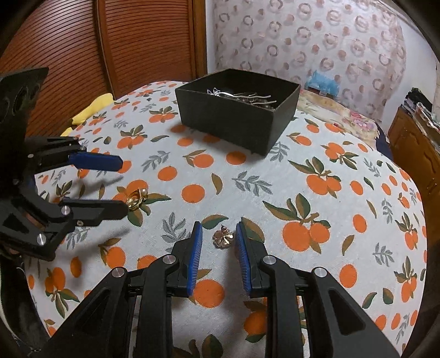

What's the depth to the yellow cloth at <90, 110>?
47.5 cm
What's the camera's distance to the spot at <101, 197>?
15.5 cm
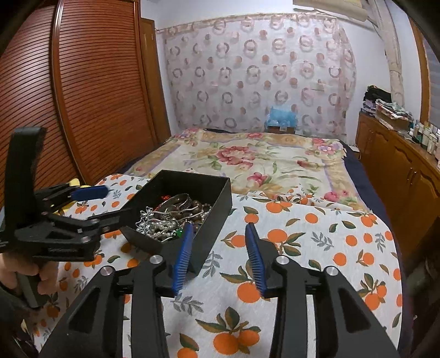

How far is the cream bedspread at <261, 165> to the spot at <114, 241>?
83.6 cm
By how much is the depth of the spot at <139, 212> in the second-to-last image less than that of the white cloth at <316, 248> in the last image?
4.4 cm
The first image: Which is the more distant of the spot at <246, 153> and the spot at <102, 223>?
the spot at <246, 153>
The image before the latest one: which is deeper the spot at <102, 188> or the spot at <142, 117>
the spot at <142, 117>
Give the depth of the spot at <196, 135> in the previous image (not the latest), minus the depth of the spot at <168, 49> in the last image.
-139.3 cm
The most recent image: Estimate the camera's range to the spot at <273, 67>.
147.4 cm
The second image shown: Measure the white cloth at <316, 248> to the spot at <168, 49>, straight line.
246.6 cm
